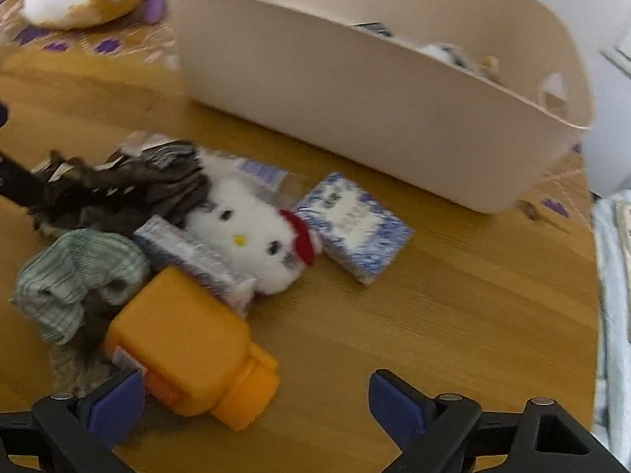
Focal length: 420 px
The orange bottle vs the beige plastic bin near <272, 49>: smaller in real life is the orange bottle.
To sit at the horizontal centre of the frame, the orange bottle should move right.
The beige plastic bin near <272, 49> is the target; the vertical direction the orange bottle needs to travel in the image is up.
